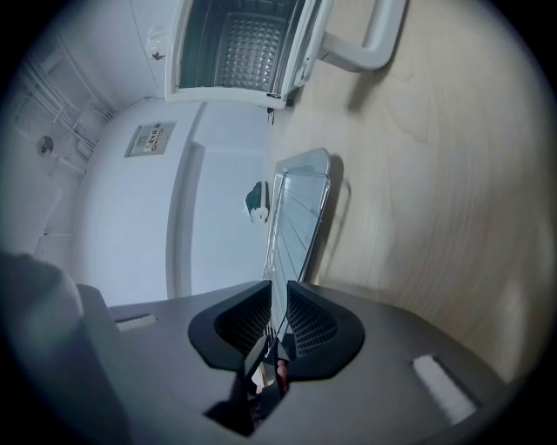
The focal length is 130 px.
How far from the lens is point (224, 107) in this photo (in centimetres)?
114.7

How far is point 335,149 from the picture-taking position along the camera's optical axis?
0.113 meters

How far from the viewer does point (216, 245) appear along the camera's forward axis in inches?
41.88

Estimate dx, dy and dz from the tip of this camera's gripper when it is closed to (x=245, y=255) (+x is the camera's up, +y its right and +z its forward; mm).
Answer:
(-267, -293, 1014)

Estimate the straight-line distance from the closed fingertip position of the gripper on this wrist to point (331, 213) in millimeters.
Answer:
82

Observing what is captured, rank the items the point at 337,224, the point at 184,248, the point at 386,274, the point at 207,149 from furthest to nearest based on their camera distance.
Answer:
the point at 207,149, the point at 184,248, the point at 337,224, the point at 386,274

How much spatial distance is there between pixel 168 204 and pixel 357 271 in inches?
48.99

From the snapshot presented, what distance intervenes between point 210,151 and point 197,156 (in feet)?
0.433

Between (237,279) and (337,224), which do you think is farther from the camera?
(237,279)

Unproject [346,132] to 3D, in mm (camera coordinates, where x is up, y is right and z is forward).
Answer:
(75, 58, 95)

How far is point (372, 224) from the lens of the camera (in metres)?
0.075

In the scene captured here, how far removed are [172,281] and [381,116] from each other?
139.4cm

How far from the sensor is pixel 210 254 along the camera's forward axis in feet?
3.409

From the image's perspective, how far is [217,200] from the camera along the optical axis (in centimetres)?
111.8

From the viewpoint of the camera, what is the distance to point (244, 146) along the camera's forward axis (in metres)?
1.186

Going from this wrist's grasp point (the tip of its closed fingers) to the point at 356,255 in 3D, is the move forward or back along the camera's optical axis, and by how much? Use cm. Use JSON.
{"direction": "back", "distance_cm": 1.9}

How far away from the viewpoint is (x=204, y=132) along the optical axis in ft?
3.537

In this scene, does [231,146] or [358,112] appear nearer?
[358,112]

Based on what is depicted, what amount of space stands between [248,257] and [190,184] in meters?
0.862

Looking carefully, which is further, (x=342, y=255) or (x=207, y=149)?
(x=207, y=149)

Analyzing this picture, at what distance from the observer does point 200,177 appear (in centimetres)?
110.0

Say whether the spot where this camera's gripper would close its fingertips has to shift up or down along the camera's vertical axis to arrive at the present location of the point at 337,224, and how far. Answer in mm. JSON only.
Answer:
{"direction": "up", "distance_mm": 48}

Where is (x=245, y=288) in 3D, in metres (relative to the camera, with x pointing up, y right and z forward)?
(-0.050, -0.025, 0.087)

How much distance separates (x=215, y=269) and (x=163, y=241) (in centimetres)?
48.9

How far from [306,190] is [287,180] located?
92 millimetres

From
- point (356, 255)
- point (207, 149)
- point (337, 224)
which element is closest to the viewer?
point (356, 255)

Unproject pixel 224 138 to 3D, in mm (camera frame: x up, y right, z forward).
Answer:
(800, -547, 1142)
